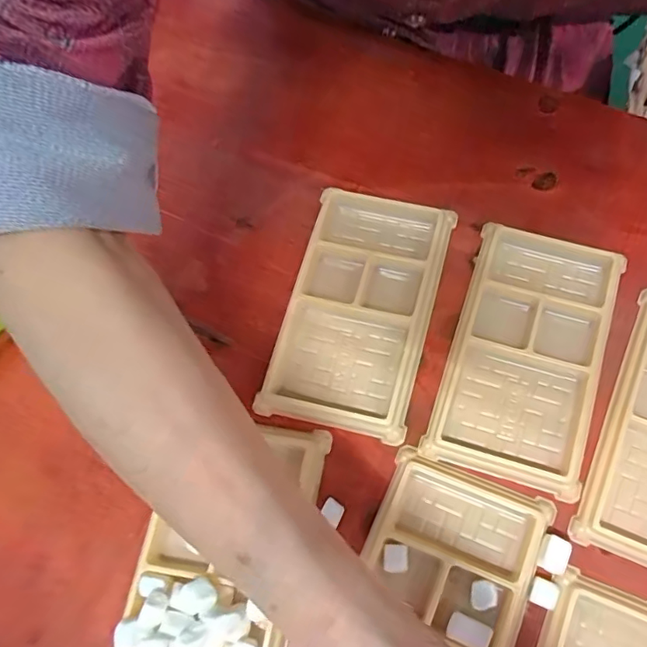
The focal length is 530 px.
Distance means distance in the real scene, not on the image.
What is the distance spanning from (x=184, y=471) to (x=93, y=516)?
14.0 centimetres

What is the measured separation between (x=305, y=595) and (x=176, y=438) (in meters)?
0.060

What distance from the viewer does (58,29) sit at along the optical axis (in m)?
0.178

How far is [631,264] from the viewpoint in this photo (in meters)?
0.276

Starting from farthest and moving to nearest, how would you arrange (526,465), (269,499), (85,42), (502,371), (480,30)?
(480,30)
(502,371)
(526,465)
(85,42)
(269,499)

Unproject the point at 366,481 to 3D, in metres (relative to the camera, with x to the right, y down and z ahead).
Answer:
(0.023, 0.079, 0.261)

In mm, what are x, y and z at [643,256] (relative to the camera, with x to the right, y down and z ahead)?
(180, -37, 276)

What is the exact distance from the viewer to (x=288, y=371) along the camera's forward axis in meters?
0.291

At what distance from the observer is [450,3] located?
28.8 cm

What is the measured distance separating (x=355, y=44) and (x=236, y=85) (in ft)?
0.277

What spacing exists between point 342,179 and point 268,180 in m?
0.045

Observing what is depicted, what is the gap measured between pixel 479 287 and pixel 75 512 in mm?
232

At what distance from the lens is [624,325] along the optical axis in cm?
26.5

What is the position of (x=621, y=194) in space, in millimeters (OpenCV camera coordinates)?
(175, -75, 291)

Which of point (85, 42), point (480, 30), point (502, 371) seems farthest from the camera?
point (480, 30)

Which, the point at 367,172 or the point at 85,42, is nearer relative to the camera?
the point at 85,42

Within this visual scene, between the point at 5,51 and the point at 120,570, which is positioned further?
the point at 120,570

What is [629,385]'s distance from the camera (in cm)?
24.5

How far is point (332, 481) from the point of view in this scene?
10.39 inches

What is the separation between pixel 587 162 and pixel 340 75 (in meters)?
0.171

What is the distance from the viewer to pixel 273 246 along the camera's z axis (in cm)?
32.2

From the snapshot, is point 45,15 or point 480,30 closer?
point 45,15

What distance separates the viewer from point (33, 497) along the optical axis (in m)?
0.287
